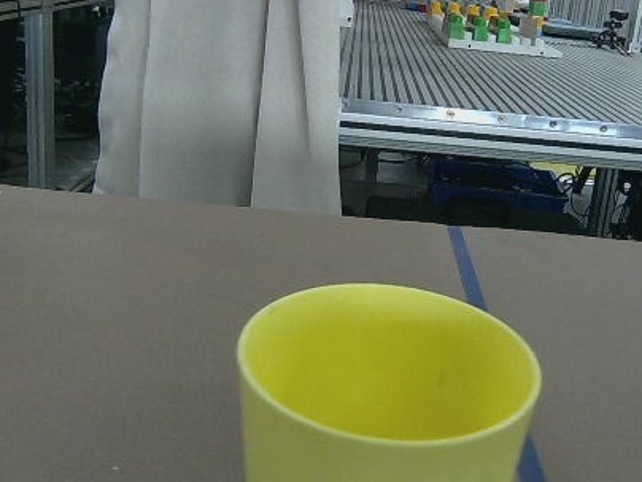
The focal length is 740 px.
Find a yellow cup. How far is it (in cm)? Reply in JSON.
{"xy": [388, 396], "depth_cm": 22.8}
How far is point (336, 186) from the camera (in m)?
1.03
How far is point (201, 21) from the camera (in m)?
0.99
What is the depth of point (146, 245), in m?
0.44
